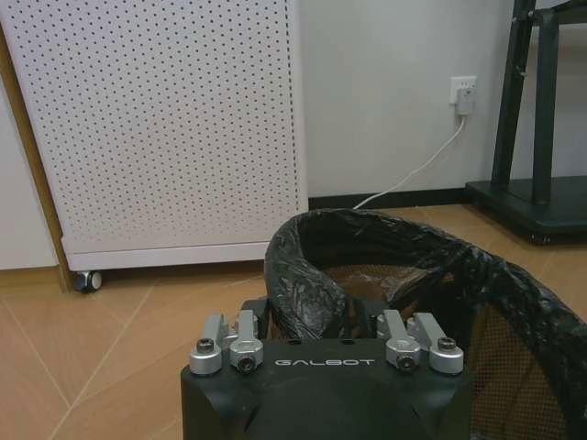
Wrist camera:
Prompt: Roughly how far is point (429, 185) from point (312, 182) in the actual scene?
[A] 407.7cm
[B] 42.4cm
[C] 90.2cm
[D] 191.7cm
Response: [B]

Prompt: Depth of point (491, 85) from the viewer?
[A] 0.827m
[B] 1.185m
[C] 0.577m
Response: [B]

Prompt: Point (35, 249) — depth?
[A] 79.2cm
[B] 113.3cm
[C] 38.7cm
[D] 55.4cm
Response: [A]

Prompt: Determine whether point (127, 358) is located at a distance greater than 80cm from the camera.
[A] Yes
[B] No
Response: [B]

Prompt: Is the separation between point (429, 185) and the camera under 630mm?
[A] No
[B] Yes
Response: [A]

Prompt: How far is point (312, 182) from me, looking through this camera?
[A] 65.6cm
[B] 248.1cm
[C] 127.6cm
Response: [C]

